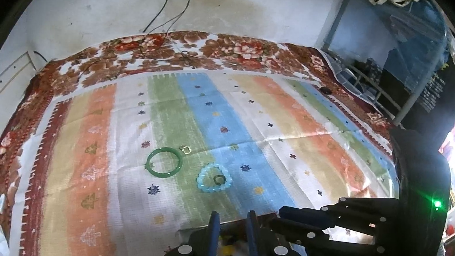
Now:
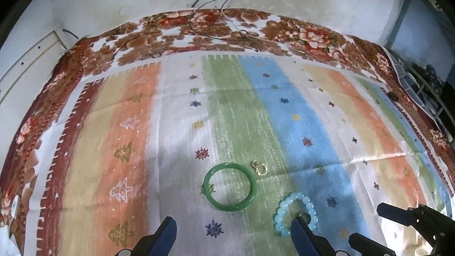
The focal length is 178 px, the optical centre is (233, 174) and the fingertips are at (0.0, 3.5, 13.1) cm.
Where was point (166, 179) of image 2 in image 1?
[121, 162]
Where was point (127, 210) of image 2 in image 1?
[94, 185]
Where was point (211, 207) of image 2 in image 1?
[151, 176]
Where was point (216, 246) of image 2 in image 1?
[155, 201]
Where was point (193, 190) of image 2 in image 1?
[139, 167]
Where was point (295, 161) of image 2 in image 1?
[212, 142]
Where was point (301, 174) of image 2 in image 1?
[217, 151]
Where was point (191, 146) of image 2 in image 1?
[138, 140]
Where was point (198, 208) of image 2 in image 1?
[142, 178]
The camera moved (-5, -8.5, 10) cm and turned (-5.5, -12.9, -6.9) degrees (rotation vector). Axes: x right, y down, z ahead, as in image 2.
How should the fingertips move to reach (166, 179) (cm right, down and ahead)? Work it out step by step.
Match in image 1: (121, 162)
Lens distortion: too large to triangulate
Depth: about 24.5 cm
Right of the camera: about -9.7 cm
Down from the camera: about 0.8 cm
Offset = (right, down, depth) - fingertips = (-9.7, 0.8, 24.5) - (0.0, 3.5, 13.1) = (-9.7, -2.7, 11.4) cm
Between the fingers? no
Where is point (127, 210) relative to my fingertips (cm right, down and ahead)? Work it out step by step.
Match in image 1: (94, 185)
Lens distortion: too large to triangulate
Depth: about 21.4 cm
Right of the camera: about -15.0 cm
Down from the camera: about 5.2 cm
Offset = (right, down, depth) - fingertips = (-15.0, 5.2, 21.4) - (0.0, 3.5, 13.1) = (-15.0, 1.7, 8.3) cm
Between the fingers? no
